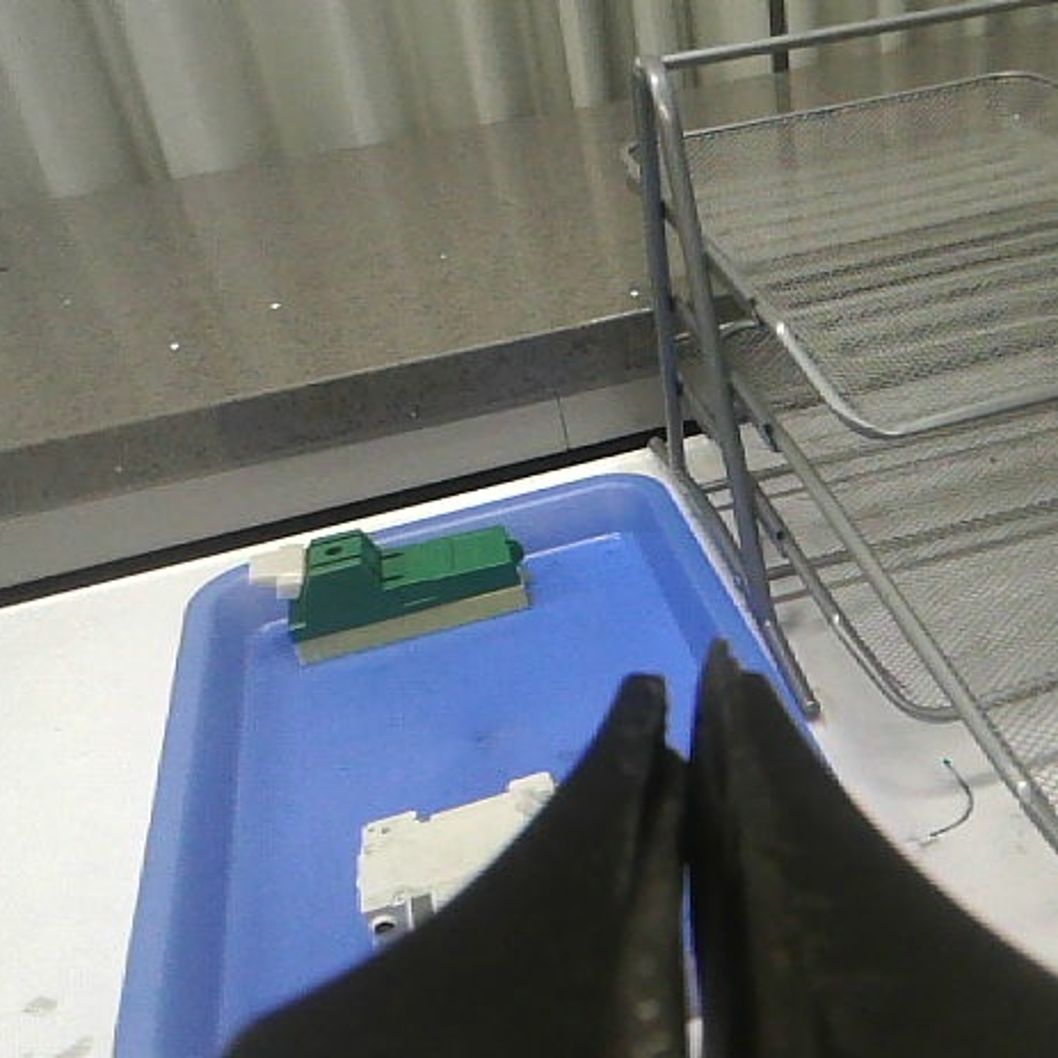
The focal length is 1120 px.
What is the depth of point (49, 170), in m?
1.140
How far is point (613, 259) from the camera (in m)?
0.789
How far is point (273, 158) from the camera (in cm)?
119.9
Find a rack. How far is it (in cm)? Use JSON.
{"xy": [1050, 309], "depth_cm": 47.1}
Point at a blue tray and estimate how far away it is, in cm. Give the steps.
Pixel: (289, 755)
Endpoints: (143, 877), (675, 506)
Size in pixels = sqrt((675 - 143)**2 + (877 - 506)**2) = 649 px
True size ~ 30.5 cm
Depth = focal length * true size / size in pixels = 1120 * 30.5 / 649 = 52.6 cm
